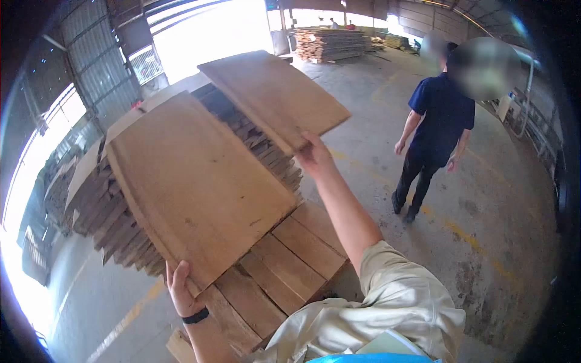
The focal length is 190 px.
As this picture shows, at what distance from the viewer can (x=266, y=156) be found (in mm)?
866

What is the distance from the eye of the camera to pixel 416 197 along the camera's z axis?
4.883ft

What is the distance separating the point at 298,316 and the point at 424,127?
4.600 feet

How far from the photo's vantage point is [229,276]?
1.08 m

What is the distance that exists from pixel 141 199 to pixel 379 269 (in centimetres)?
50.1

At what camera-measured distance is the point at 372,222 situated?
0.40m

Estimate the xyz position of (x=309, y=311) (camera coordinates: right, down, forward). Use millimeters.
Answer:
(66, 327, 428)

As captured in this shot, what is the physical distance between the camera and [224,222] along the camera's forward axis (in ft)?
1.13

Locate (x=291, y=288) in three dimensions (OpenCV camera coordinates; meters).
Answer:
(0.038, 0.563, 0.977)

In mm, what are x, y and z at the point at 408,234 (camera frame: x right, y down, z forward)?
(1288, 451, 1600)

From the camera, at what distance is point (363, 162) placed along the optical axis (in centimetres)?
232.9

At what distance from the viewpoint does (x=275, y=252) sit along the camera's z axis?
3.677 ft

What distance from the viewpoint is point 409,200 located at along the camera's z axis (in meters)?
1.56

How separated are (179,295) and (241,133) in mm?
605

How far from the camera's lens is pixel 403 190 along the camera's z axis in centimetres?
154.8

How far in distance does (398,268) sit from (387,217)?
5.627ft
